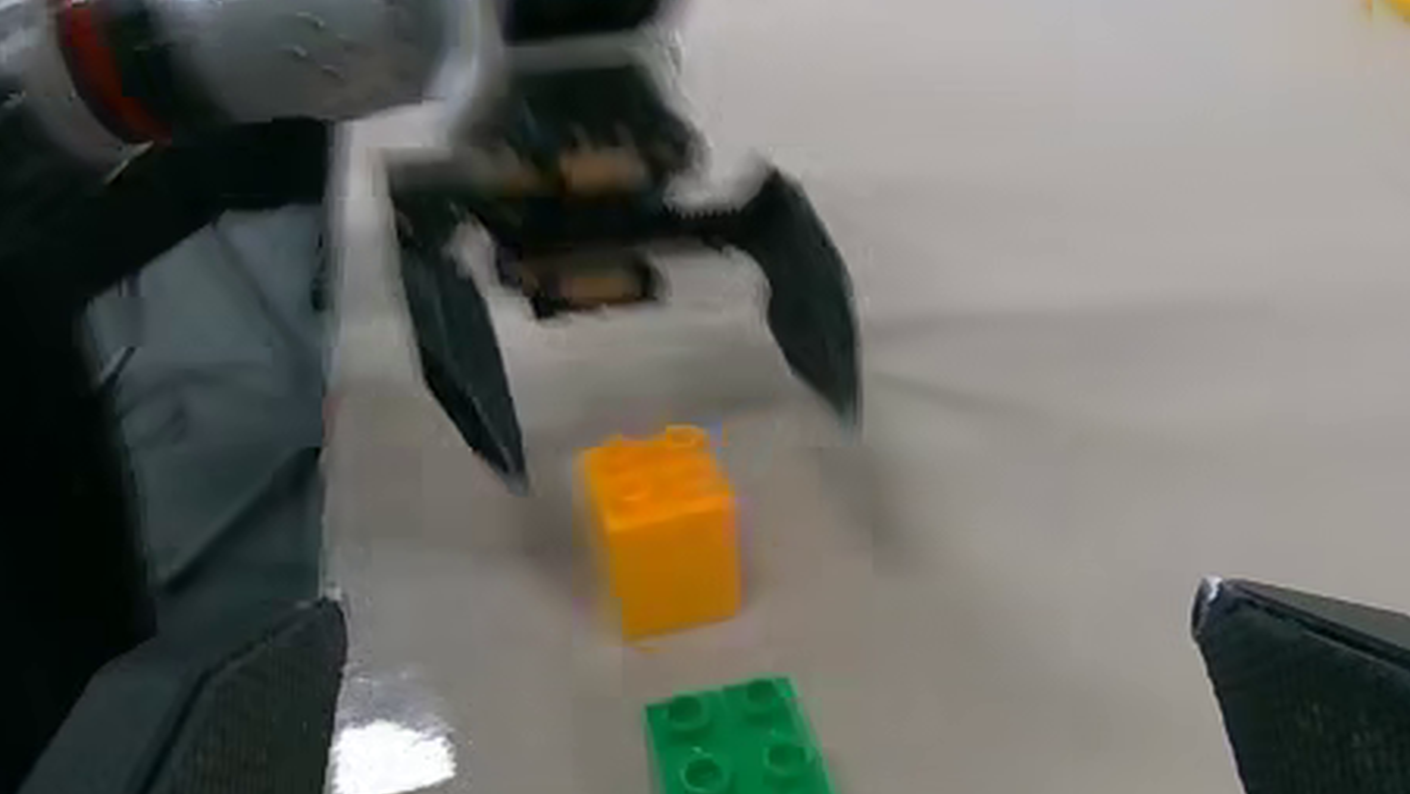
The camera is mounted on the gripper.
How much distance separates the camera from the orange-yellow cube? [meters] 0.287m
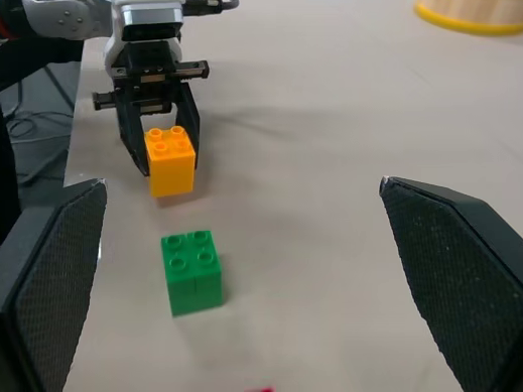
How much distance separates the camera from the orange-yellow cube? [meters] 0.276m
